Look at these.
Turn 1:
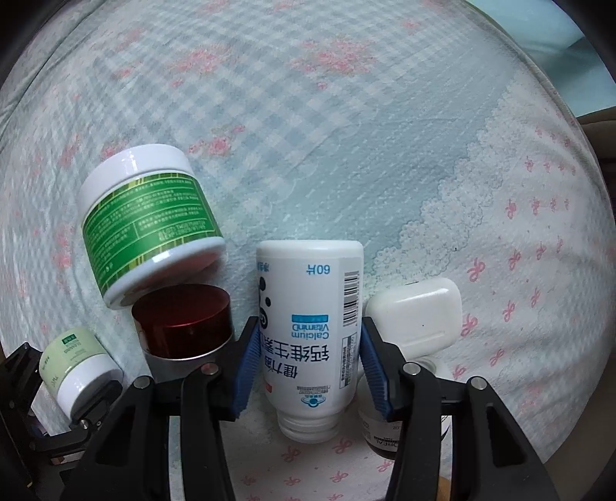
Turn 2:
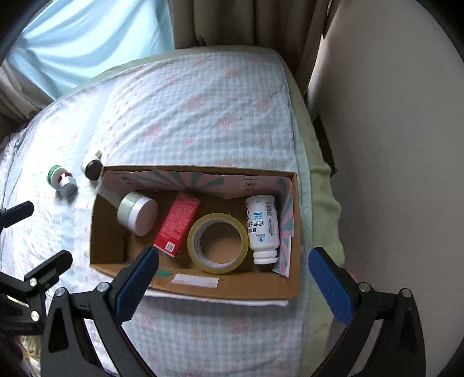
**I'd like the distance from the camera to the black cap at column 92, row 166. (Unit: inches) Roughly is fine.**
12 inches

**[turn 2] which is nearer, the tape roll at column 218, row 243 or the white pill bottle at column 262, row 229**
The white pill bottle

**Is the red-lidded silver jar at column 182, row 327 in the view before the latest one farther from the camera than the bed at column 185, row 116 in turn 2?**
No

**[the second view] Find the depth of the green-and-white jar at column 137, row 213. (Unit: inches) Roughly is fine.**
10 inches

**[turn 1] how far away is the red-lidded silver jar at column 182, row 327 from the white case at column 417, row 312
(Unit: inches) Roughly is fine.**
4 inches

